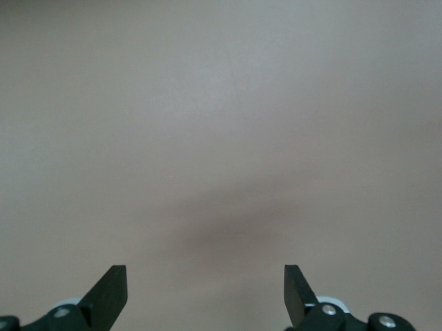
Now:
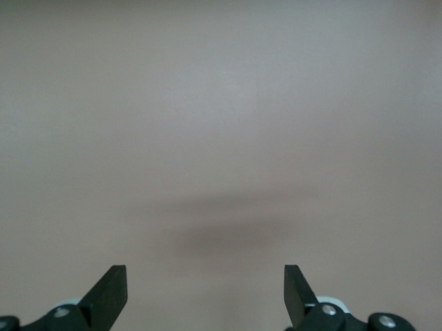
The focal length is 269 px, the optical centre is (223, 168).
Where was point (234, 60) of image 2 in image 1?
[197, 41]
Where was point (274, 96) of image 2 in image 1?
[249, 73]
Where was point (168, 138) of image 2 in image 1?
[143, 142]
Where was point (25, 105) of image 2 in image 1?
out of view
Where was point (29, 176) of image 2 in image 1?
[2, 212]
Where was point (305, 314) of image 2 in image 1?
on the gripper
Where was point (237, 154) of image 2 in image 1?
[221, 145]
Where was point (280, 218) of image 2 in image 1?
[283, 207]
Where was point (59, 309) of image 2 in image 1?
on the gripper
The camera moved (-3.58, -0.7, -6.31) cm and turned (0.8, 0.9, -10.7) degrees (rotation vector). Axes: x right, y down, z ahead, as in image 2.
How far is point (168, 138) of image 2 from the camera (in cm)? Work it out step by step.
Same point in image 1: (143, 142)
Lens distortion: small
Corrected for the turn = (143, 142) rotated by (-0.8, -0.9, 10.7) degrees = (144, 131)
Parallax in x = 144 - 168 = -24 px
Pixels from centre = 144 - 223 = -79 px
Depth = (focal length * move right - pixels from centre * move ahead) / parallax = (269 * (-3.58) - (-79) * (-6.31)) / (-24) = (-963.02 - 498.49) / (-24) = -1461.51 / (-24) = 60.9 cm
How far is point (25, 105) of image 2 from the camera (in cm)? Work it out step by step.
Same point in image 1: out of view, so can't triangulate
Estimated depth: about 59.1 cm
